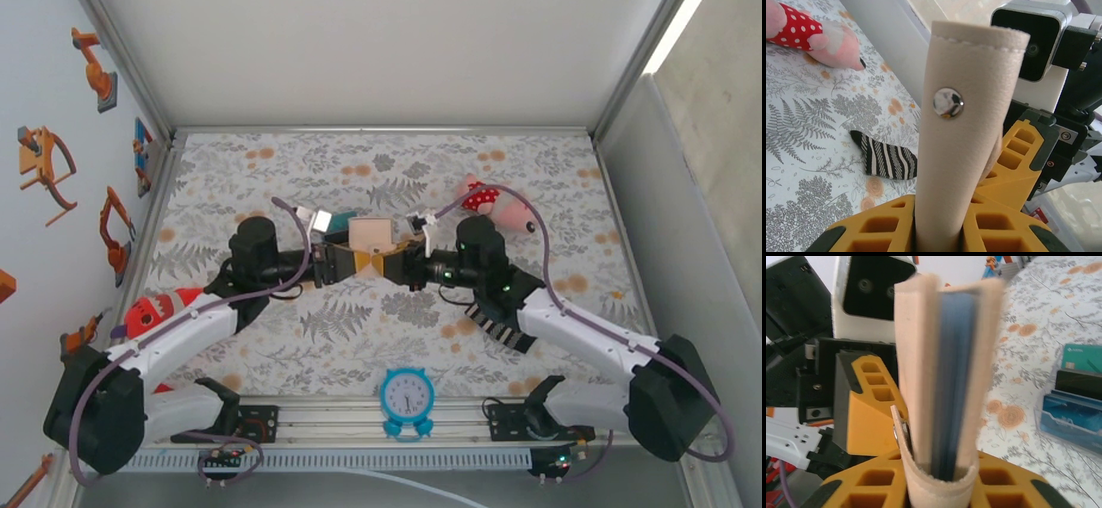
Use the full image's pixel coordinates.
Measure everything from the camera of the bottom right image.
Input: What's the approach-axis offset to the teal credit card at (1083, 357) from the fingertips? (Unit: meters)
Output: 0.190
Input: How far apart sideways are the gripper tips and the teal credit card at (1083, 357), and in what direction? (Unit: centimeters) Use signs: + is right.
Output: 19.7
